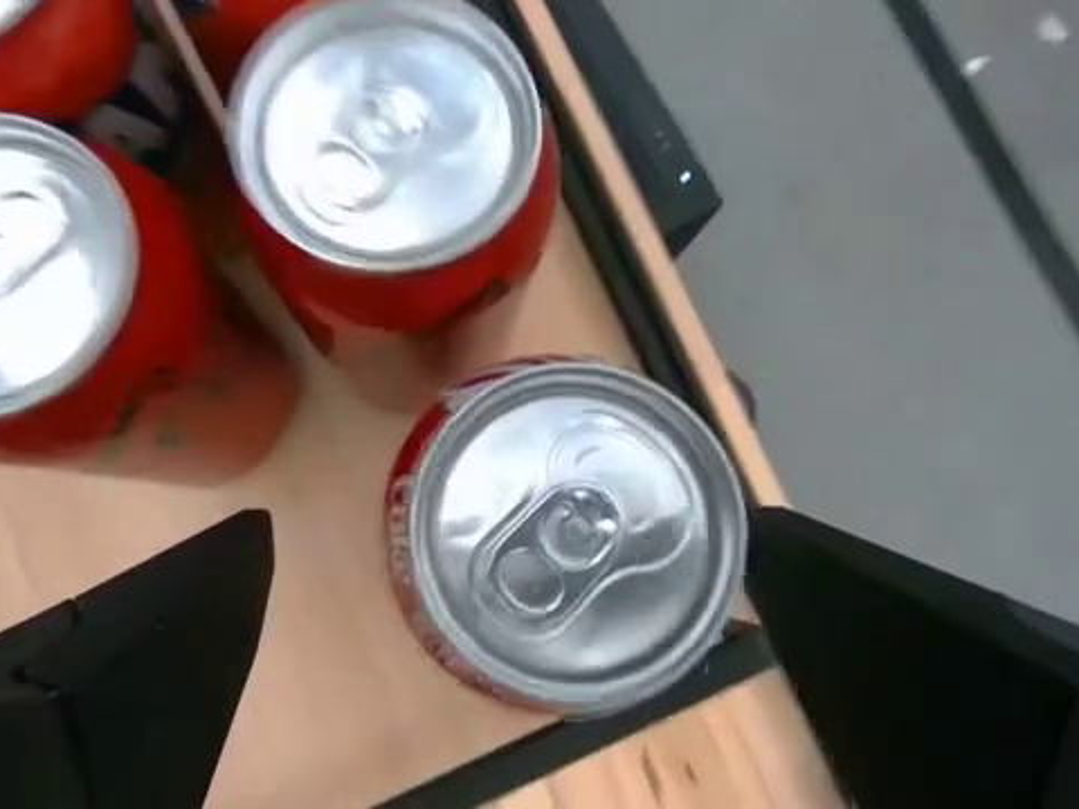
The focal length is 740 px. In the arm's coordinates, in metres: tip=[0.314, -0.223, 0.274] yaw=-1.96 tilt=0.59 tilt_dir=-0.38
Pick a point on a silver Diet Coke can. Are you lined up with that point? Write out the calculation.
Silver Diet Coke can: at (569, 508)
Where the gripper would land: (519, 536)
Gap right in the picture ~ 0.009 m
Gap up in the picture ~ 0.005 m
Picture right, in the arm's axes = (cos(yaw), sin(yaw)) = (cos(-1.96), sin(-1.96)) = (-0.379, -0.925)
Picture up, in the arm's axes = (-sin(yaw), cos(yaw)) = (0.925, -0.379)
Move = gap right * picture right + gap up * picture up = 0.009 * (-0.379, -0.925) + 0.005 * (0.925, -0.379) = (0.001, -0.010) m
New position = tip + move = (0.314, -0.223) + (0.001, -0.010) = (0.315, -0.233) m
Distance to move = sqrt(0.001**2 + (-0.010)**2) = 0.010 m
Lined up (within 0.02 m)? 0.010 < 0.02, so yes
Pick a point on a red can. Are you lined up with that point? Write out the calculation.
Red can: at (19, 313)
Where the gripper would land: (519, 536)
Gap right in the picture ~ -0.084 m
Gap up in the picture ~ 0.037 m
Picture right, in the arm's axes = (cos(yaw), sin(yaw)) = (cos(-1.96), sin(-1.96)) = (-0.379, -0.925)
Picture up, in the arm's axes = (-sin(yaw), cos(yaw)) = (0.925, -0.379)
Move = gap right * picture right + gap up * picture up = -0.084 * (-0.379, -0.925) + 0.037 * (0.925, -0.379) = (0.066, 0.064) m
New position = tip + move = (0.314, -0.223) + (0.066, 0.064) = (0.380, -0.159) m
Distance to move = sqrt(0.066**2 + 0.064**2) = 0.092 m
Lined up (within 0.02 m)? 0.092 >= 0.02, so no
